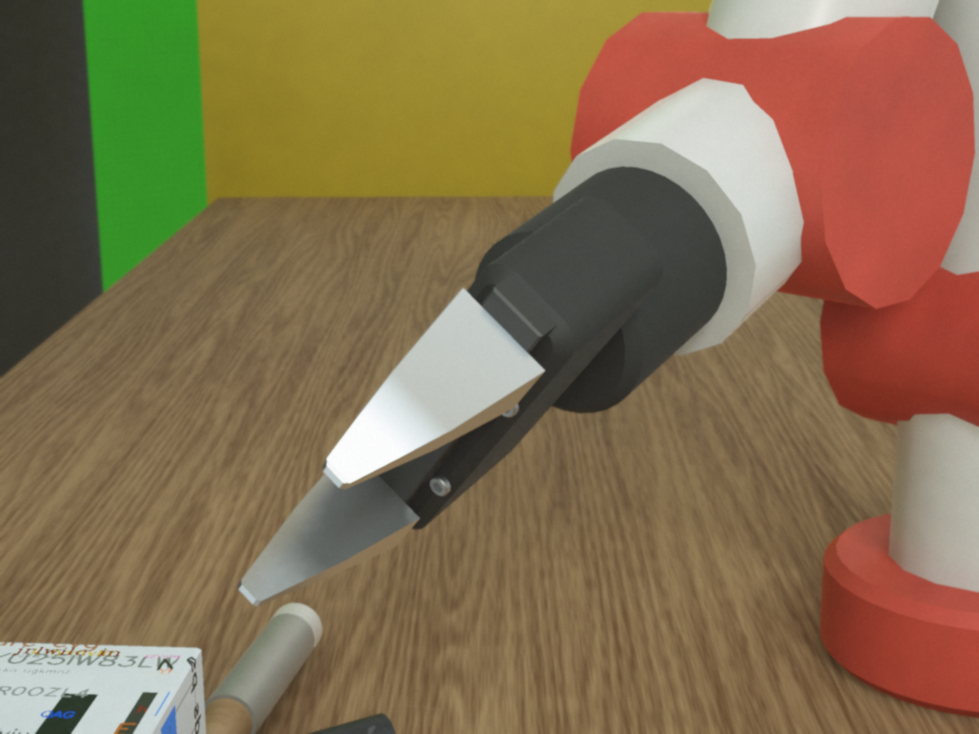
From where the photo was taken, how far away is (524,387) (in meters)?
0.294

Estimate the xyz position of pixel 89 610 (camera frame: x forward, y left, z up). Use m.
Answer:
(0.555, 0.146, -0.089)

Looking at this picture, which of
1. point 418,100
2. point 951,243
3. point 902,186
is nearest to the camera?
point 902,186

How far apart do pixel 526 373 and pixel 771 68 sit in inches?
5.73

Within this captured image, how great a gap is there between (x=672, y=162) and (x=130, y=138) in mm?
2817

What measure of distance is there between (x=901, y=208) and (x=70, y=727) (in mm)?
249

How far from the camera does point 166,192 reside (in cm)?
312.1

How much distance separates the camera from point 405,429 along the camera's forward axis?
28.1cm

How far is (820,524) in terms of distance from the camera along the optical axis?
2.091ft

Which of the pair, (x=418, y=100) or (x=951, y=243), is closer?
(x=951, y=243)

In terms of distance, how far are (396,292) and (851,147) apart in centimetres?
73.2

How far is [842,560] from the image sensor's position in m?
0.506

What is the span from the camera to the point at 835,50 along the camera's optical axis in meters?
0.385

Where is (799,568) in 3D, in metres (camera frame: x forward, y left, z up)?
(0.591, -0.121, -0.079)

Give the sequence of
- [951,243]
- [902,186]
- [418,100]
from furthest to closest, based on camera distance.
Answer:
[418,100] → [951,243] → [902,186]

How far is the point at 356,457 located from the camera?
10.85 inches

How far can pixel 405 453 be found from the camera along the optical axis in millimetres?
279

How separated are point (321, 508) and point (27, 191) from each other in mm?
1103

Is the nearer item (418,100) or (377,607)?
(377,607)

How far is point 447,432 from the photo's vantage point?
284 mm

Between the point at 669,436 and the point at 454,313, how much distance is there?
0.477 m

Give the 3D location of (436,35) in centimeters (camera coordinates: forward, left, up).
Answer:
(152.1, 5.4, 33.3)

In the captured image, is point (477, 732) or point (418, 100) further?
point (418, 100)
